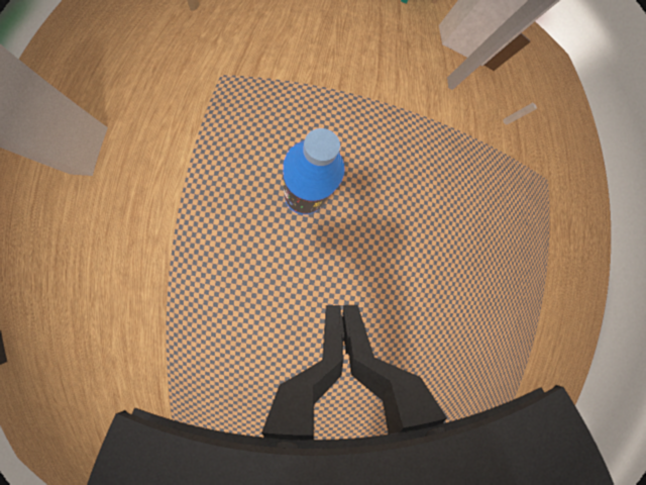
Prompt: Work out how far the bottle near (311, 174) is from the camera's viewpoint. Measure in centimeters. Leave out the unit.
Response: 22.2

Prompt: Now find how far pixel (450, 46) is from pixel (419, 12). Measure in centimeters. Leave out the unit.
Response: 46.9

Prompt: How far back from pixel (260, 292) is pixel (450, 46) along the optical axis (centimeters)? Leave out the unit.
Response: 99.8

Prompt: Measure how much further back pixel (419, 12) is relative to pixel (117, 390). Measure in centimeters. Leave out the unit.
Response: 39.4

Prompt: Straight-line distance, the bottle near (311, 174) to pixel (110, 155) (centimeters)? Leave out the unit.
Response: 156.9

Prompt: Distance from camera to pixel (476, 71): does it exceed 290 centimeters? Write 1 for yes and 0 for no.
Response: 0

